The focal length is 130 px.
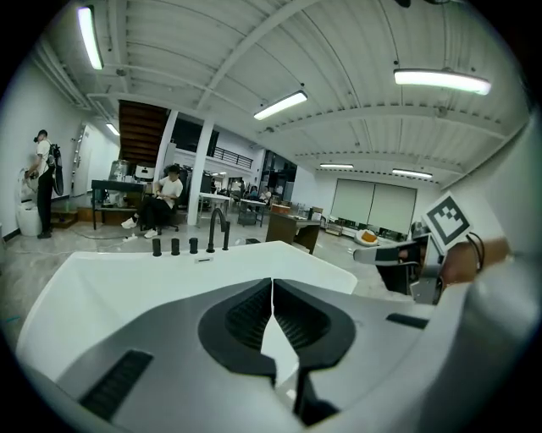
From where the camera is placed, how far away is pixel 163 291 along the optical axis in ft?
1.626

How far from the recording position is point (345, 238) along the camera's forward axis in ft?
15.934

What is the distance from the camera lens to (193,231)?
8.370 feet

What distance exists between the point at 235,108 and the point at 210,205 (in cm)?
276.6

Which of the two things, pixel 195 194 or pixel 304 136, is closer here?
pixel 195 194

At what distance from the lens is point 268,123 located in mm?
3007

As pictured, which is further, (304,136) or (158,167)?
(304,136)

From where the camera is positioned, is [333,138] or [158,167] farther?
[333,138]

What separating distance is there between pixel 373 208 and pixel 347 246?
236.3cm

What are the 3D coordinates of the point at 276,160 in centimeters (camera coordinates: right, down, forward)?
(26.2, -257.7, 558.9)

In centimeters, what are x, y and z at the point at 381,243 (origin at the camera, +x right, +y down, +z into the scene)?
(444.1, 108.4, 414.8)

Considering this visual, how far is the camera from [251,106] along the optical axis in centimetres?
234.0

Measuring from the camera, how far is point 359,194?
4.758 metres

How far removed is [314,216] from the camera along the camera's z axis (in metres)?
2.024

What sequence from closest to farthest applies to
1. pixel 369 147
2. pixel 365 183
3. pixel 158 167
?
pixel 158 167 < pixel 369 147 < pixel 365 183

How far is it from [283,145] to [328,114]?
227.0cm

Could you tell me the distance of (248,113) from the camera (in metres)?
2.646

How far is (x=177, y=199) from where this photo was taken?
2132mm

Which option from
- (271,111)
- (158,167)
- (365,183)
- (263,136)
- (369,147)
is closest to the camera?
(271,111)

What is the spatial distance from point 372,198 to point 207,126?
20.524 ft

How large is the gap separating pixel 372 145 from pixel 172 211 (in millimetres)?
5028

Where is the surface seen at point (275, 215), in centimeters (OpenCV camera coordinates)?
(7.2, -1.5, 187.9)

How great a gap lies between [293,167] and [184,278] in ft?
18.257
